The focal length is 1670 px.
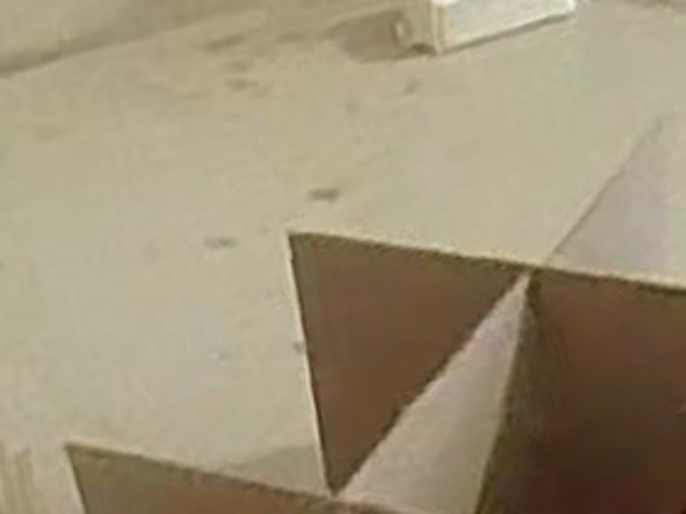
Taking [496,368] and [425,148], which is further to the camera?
[425,148]

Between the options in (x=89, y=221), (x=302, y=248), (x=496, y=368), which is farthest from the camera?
(x=89, y=221)

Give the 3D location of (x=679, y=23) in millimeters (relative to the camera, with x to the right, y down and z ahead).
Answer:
(178, -124, 884)

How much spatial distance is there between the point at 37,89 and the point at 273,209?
0.193 meters

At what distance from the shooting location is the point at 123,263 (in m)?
0.777

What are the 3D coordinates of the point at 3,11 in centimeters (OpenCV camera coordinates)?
(-18.2, -13.2, 92.4)

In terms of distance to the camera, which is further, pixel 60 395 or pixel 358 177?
pixel 358 177

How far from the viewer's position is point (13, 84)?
0.926 metres

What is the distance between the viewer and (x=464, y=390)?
1.608 feet

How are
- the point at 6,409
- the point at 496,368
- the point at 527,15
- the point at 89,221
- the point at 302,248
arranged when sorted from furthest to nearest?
the point at 527,15
the point at 89,221
the point at 6,409
the point at 302,248
the point at 496,368

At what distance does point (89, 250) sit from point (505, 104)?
0.221 metres

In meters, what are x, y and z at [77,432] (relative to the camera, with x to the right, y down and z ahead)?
(-0.109, 0.072, 0.688)

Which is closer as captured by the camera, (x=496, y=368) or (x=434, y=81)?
(x=496, y=368)

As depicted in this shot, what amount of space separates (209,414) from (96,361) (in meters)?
0.064

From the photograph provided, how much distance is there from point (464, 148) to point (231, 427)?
0.687 ft

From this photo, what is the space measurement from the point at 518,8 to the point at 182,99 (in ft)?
0.607

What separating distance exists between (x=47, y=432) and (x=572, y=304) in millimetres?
267

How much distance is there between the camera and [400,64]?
2.925 ft

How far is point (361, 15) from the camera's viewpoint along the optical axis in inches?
37.59

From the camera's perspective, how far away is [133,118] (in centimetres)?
88.4

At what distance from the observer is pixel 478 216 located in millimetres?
771

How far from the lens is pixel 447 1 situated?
34.96 inches

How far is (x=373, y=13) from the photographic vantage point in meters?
0.954
